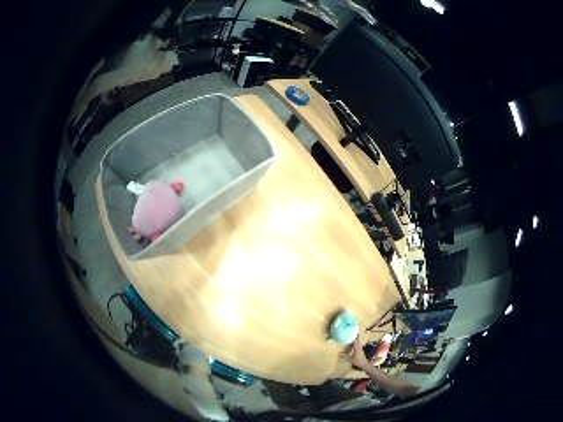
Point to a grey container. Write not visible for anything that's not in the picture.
(255, 141)

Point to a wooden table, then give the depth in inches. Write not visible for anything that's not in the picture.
(273, 264), 13.6 inches

